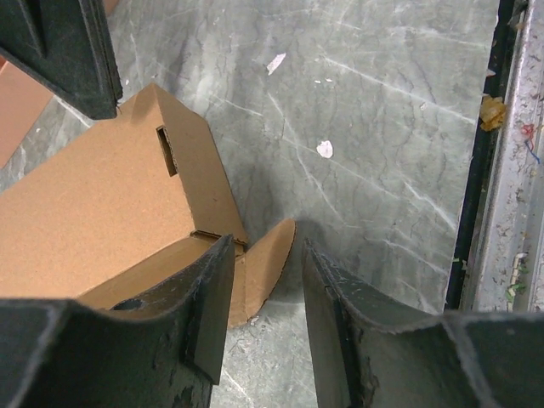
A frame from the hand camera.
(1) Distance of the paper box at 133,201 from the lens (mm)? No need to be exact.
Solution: 163 mm
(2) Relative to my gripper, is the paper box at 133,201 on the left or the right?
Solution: left
